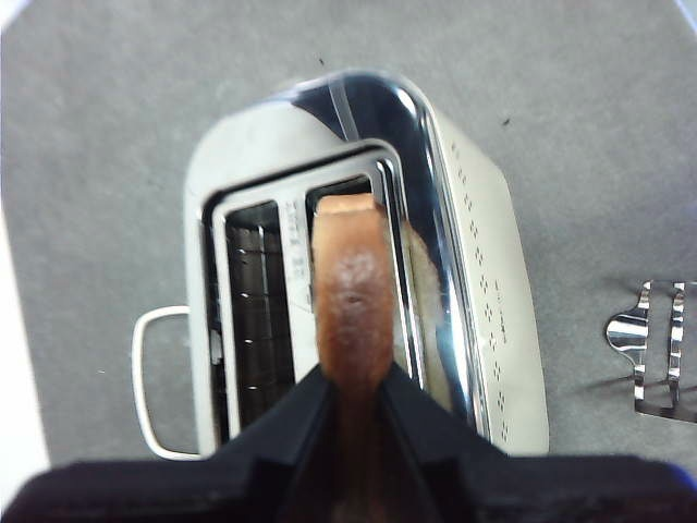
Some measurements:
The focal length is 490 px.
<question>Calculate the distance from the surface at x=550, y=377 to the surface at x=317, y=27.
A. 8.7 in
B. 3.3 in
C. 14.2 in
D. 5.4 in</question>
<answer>C.</answer>
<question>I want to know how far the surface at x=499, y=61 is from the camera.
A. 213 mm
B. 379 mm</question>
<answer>B.</answer>
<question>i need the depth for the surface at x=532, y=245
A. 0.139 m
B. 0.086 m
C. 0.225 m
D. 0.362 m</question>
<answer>D.</answer>
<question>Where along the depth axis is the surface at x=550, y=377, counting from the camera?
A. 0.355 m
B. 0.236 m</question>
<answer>A.</answer>
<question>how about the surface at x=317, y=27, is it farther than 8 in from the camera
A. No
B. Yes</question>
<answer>B.</answer>
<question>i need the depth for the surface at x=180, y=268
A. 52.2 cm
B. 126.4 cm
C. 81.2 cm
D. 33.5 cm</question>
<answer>A.</answer>
